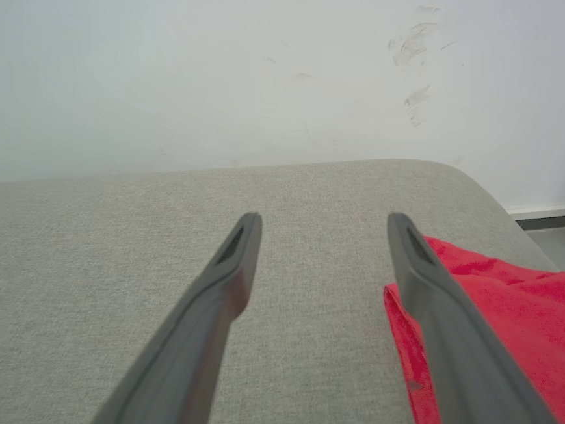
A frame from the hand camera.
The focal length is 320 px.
**Question:** distance the point at [62, 82] and the garment at [556, 336]
**Answer:** 70.3 cm

**Question:** How far is the point at [77, 220] located from the point at [476, 140]?
**Answer:** 66.7 cm

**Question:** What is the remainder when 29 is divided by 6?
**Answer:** The remainder is 5.

**Question:** Less than 71 cm between the lens and the point at [77, 220]? (Y/N)
**Answer:** Y

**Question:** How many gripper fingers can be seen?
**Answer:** There are two gripper fingers in view.

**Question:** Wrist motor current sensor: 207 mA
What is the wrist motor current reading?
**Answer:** 207 mA

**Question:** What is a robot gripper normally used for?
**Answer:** Grasping and holding objects

**Question:** Give the depth of the point at [62, 82] relative to the camera.
**Answer:** 54.2 cm

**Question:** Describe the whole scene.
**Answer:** A wide grey surface with a fabric-like texture stretches up to a pale wall that has some scuff marks on it. A piece of red cloth lies at the right side of the surface. Two blurry dark grey gripper fingers reach in from the bottom of the view.

